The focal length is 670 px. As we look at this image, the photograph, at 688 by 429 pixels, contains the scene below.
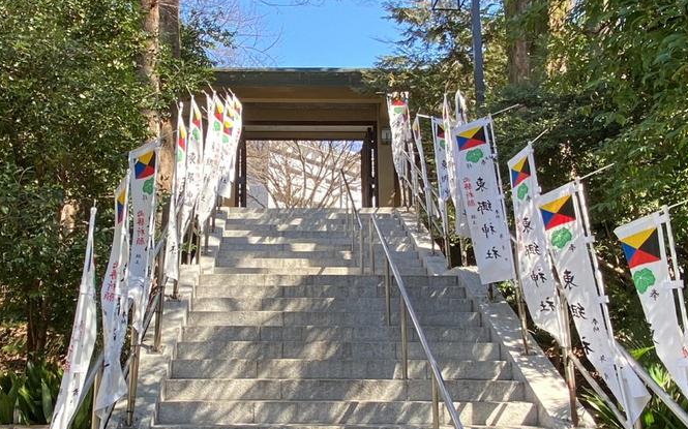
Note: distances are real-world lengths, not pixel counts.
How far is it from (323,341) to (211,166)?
319cm

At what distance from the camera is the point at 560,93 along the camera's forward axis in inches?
270

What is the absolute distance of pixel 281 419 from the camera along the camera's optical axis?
493 centimetres

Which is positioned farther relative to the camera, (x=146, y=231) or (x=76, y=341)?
(x=146, y=231)

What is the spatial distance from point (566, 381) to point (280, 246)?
451cm

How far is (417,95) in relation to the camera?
13223 mm

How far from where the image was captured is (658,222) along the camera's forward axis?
3.66 m

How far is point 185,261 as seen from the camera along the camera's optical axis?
304 inches

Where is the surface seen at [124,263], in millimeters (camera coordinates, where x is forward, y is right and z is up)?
(4107, -1379, -305)

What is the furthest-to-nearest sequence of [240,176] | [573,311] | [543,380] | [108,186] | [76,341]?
[240,176] > [108,186] > [543,380] > [573,311] > [76,341]

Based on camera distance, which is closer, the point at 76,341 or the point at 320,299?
the point at 76,341

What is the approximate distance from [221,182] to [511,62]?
15.5 ft

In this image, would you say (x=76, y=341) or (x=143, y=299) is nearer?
(x=76, y=341)

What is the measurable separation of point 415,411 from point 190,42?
8979mm

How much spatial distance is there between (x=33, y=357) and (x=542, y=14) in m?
5.87

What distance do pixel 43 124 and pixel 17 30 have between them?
805 mm

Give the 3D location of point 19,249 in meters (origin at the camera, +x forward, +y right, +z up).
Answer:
(5.35, -2.68, -0.29)

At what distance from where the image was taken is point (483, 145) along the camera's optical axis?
6.44 m

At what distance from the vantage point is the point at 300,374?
215 inches

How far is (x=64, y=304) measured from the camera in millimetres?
6537

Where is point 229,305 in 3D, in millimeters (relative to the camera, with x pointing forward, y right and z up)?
(6511, -1137, -901)

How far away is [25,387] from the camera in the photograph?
198 inches

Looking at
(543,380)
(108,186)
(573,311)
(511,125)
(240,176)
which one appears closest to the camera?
(573,311)
